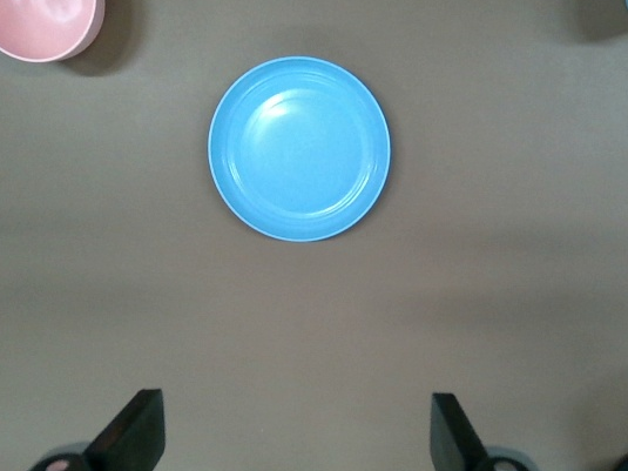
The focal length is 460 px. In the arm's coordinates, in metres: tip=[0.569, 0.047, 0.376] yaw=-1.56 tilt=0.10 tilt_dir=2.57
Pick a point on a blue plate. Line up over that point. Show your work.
Blue plate: at (301, 148)
Spot straight below the gripper: (335, 227)
Error right in the picture ≈ -0.039 m
Error up in the picture ≈ 0.090 m
Picture right, in the arm's axes = (cos(yaw), sin(yaw)) = (cos(-1.56), sin(-1.56)) = (0.011, -1.000)
Picture up, in the arm's axes = (-sin(yaw), cos(yaw)) = (1.000, 0.011)
Move = error right * picture right + error up * picture up = -0.039 * (0.011, -1.000) + 0.090 * (1.000, 0.011) = (0.090, 0.040) m
New position = tip + move = (0.569, 0.047) + (0.090, 0.040) = (0.659, 0.087) m
Distance to move = sqrt(0.090^2 + 0.040^2) = 0.098 m
Lined up before the move (within 0.02 m)? 0.098 >= 0.02, so no
